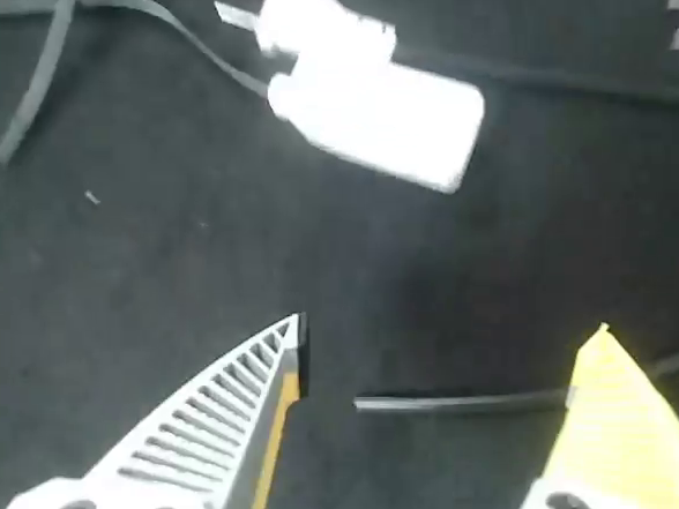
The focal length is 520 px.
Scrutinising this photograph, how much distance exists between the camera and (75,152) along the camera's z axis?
0.210 meters

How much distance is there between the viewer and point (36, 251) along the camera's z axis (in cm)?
21.0

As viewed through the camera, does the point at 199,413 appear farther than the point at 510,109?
No

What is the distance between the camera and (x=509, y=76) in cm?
17.8

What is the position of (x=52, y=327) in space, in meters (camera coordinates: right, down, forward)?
(-0.112, 0.029, 0.206)

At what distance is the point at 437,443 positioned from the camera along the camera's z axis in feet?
0.566

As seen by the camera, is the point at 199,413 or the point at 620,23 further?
the point at 620,23

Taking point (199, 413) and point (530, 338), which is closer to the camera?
point (199, 413)

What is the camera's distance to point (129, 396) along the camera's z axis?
196 millimetres

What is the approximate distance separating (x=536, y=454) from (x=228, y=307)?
11.5cm

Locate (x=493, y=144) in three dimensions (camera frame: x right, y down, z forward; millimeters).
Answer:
(52, -37, 176)

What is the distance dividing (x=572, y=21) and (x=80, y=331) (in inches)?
8.30

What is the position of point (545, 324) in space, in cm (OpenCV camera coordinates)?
(6.6, 2.3, 16.7)

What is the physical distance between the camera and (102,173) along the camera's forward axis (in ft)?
0.678

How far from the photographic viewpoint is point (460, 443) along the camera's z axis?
17.1 centimetres

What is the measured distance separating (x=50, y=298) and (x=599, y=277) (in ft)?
0.659

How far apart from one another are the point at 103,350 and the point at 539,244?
0.163 metres

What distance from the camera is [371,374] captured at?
0.589ft

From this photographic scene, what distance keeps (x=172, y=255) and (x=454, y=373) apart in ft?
0.364

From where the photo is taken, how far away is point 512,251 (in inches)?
6.76

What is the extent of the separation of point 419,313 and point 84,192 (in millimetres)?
139
